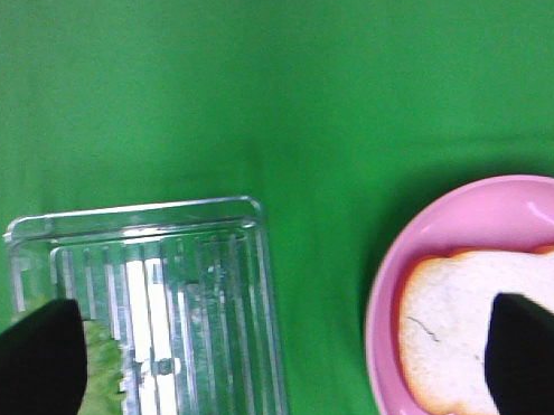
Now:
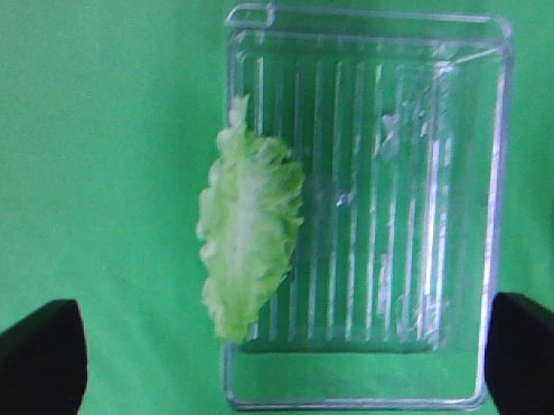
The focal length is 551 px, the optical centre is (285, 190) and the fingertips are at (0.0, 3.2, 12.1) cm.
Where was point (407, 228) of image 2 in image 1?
[227, 385]
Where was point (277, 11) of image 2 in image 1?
[53, 219]
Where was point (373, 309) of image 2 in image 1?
out of view
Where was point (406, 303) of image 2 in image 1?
out of view
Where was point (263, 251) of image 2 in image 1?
out of view
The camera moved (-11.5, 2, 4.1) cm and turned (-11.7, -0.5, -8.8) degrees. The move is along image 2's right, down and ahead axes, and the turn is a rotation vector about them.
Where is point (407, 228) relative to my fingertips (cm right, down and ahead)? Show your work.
In image 1: (227, 385)
Lens distortion: small
Without the rotation = (227, 385) rotated by (11.7, 0.5, 8.8) degrees = (215, 256)
Disparity in x = 215 - 407 = -192 px
Pixels from centre = 215 - 285 = -70 px
Depth = (focal length * move right - pixels from centre * move ahead) / disparity = (551 * (-11.5) - (-70) * 4.1) / (-192) = (-6336.5 - (-287)) / (-192) = -6049.5 / (-192) = 31.5 cm
Right of the camera = (x - centre x) * depth / focal length = (407 - 285) * 31.5 / 551 = 7.0 cm
Down from the camera = (y - centre y) * depth / focal length = (228 - 190) * 31.5 / 551 = 2.2 cm
Offset = (right, down, depth) - fingertips = (7.0, 2.2, 31.5) - (0.0, 3.2, 12.1) = (7.0, -1.0, 19.4) cm
Would closing now pinch that exact spot? no
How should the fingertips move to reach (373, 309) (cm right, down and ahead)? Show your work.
In image 1: out of view, so can't triangulate
Depth by eye ≈ 32.1 cm
Right of the camera = (x - centre x) * depth / focal length = (373 - 285) * 32.1 / 551 = 5.1 cm
Down from the camera = (y - centre y) * depth / focal length = (309 - 190) * 32.1 / 551 = 6.9 cm
Offset = (right, down, depth) - fingertips = (5.1, 6.9, 32.1) - (0.0, 3.2, 12.1) = (5.1, 3.7, 20.0) cm
Would closing now pinch that exact spot? no
